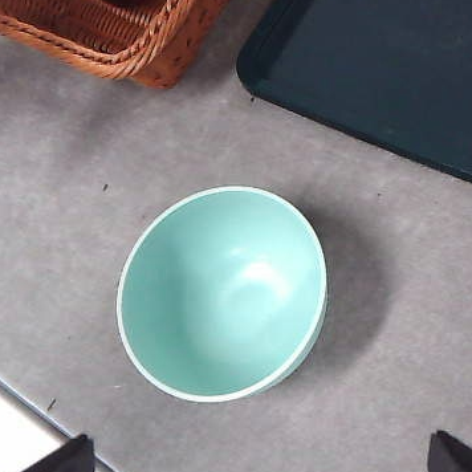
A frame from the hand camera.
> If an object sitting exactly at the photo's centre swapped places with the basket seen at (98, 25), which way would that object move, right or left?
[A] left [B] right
A
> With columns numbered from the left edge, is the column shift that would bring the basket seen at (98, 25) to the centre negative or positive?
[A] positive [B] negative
A
